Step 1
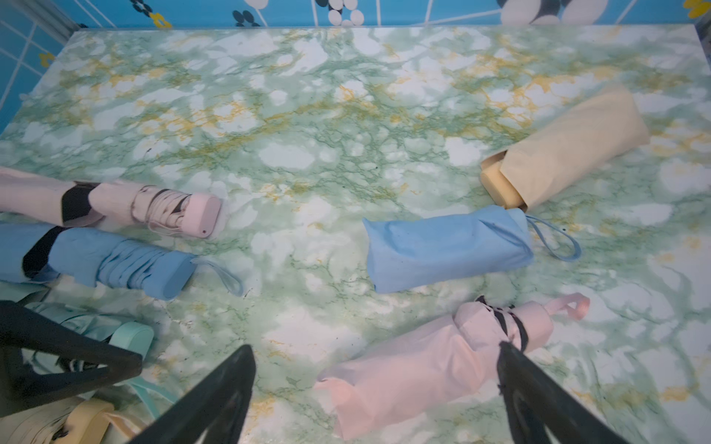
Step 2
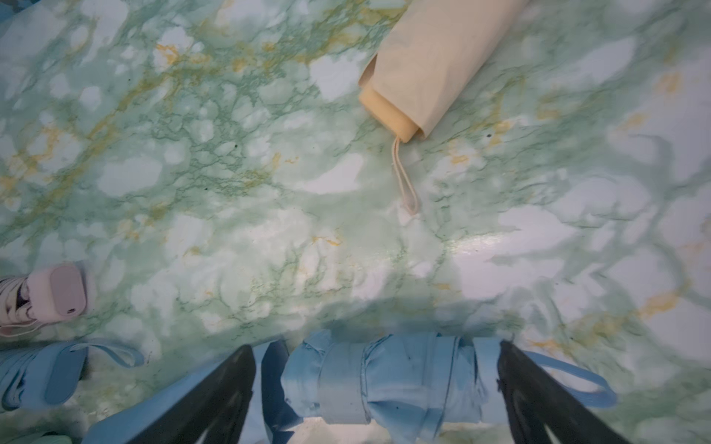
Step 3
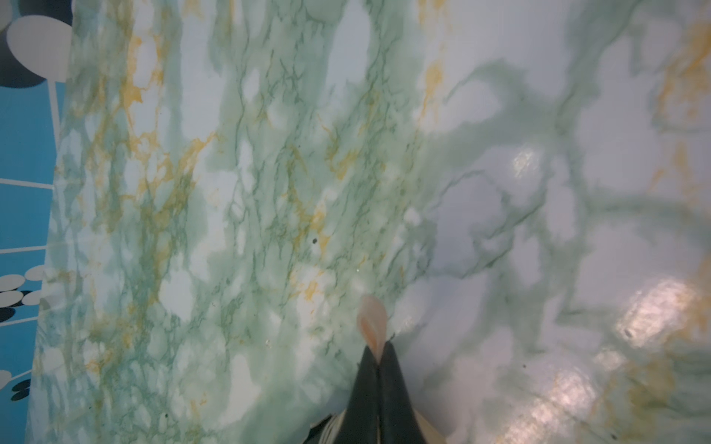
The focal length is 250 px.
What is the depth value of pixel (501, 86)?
around 4.0 inches

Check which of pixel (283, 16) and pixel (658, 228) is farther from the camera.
pixel (283, 16)

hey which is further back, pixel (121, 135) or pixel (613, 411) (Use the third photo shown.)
pixel (121, 135)

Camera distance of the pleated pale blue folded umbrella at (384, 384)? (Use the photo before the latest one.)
around 6.3 inches

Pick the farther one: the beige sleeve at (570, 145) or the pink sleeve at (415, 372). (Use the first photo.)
the beige sleeve

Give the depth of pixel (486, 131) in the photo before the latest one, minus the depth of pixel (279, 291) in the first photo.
-3.5 inches

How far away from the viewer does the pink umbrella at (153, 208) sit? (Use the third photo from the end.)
around 11.9 inches

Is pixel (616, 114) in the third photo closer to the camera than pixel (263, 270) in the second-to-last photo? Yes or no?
yes

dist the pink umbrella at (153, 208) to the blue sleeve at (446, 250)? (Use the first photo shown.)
around 13.6 inches

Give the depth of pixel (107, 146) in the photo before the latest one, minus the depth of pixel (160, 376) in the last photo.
2.0 inches

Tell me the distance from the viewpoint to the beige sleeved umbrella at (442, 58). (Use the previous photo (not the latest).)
around 6.7 inches

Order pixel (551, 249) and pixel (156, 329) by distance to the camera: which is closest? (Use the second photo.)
pixel (551, 249)

